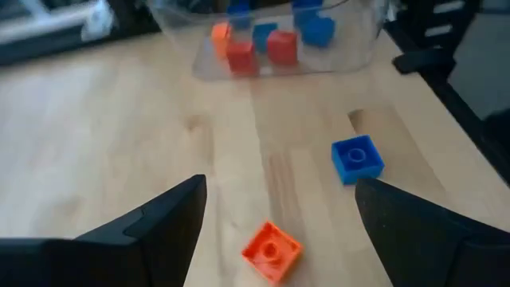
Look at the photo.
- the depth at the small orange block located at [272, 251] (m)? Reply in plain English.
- The distance between the lens and the small orange block located at [272, 251] is 0.181 m.
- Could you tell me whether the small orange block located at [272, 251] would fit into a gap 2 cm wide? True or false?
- false
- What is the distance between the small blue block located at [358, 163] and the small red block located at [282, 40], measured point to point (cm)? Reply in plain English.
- The vector from the small blue block located at [358, 163] to the small red block located at [282, 40] has a length of 16.9 cm.
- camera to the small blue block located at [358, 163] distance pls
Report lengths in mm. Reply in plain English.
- The distance between the lens and the small blue block located at [358, 163] is 207 mm.
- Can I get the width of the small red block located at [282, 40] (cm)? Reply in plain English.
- The breadth of the small red block located at [282, 40] is about 3.4 cm.
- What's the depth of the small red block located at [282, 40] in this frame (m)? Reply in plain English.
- From the viewpoint of this photo, the small red block located at [282, 40] is 0.295 m away.
